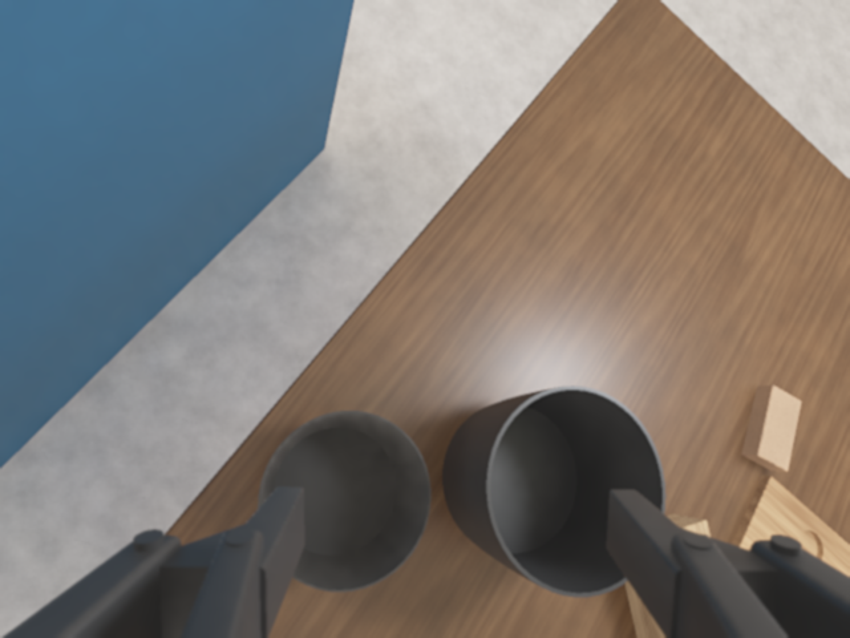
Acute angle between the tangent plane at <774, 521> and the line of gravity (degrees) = 90
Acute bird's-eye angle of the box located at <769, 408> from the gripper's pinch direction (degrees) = 66
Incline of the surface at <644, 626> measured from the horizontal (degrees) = 90
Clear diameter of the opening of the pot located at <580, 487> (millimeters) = 119
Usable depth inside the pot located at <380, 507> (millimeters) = 55
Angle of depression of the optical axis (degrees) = 70
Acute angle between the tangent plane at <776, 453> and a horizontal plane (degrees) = 1
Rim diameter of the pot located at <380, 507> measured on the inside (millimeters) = 101
